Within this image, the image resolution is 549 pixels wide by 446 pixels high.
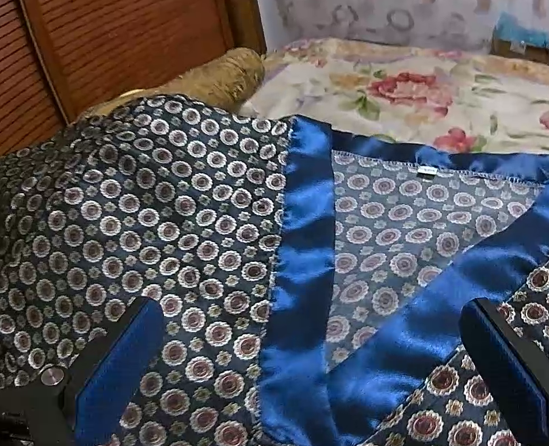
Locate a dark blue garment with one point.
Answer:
(212, 233)

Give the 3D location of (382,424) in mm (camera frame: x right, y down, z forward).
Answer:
(45, 89, 134)

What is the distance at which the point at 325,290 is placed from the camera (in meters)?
0.20

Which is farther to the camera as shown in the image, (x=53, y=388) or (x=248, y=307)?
(x=248, y=307)

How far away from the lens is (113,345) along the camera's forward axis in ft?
0.26

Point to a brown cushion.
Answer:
[229, 72]

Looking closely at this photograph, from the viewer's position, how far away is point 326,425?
140mm

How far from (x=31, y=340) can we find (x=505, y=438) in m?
0.25

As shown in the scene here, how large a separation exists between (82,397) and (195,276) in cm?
15.4

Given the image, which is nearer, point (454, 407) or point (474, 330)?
point (474, 330)

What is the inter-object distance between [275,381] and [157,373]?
0.201ft

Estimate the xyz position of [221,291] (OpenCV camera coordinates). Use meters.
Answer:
(-0.031, 0.040, 0.207)

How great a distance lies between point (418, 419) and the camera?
5.13 inches

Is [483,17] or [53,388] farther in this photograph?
[483,17]

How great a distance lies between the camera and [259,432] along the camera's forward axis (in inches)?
5.57

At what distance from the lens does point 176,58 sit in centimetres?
106.0

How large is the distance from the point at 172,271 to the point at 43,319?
90 millimetres

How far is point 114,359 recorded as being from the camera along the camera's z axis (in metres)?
0.08

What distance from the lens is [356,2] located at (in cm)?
155.7

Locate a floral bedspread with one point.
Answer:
(459, 101)
